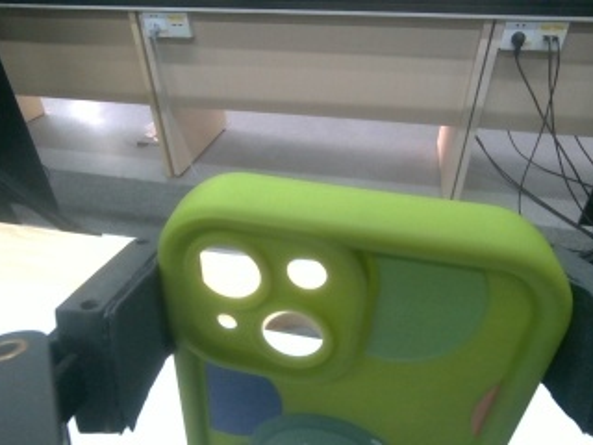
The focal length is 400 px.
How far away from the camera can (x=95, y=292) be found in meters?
0.070

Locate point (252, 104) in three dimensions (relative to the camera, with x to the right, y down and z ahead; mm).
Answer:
(-169, -456, 1562)

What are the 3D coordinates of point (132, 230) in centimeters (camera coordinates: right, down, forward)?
(-62.6, 3.2, 154.2)

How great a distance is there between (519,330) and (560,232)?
1.669 meters

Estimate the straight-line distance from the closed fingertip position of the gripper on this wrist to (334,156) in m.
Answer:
1.879

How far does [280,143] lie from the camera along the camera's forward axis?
2.077 m

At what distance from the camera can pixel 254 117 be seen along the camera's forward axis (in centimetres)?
233.8

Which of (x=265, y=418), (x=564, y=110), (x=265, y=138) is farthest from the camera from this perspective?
(x=265, y=138)

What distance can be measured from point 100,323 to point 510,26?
4.686 ft

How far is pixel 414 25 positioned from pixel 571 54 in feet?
1.562

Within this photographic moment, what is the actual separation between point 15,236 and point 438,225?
499mm

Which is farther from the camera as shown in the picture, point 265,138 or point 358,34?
point 265,138

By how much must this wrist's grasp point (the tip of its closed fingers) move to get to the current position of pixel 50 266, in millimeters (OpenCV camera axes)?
(-254, 37, 288)

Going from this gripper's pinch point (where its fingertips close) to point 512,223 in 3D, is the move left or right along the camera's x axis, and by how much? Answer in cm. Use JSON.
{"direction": "right", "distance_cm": 3.0}

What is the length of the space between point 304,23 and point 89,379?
1.441 metres

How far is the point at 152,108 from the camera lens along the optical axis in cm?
162.0

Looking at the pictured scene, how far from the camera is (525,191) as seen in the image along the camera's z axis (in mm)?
1660

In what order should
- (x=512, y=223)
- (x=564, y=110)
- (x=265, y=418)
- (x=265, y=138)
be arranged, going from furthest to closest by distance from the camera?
(x=265, y=138)
(x=564, y=110)
(x=265, y=418)
(x=512, y=223)

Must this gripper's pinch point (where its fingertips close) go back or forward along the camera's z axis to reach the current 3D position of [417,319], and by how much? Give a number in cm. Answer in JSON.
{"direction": "back", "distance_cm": 3.5}

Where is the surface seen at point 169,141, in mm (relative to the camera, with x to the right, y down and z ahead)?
(-534, -340, 1699)

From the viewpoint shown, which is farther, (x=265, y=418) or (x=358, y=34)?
(x=358, y=34)

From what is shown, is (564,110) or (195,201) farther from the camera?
(564,110)

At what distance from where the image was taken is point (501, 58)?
1.261m

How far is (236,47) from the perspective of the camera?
142.6 centimetres

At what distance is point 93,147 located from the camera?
81.79 inches

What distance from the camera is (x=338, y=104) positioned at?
4.921ft

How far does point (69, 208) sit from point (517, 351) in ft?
6.117
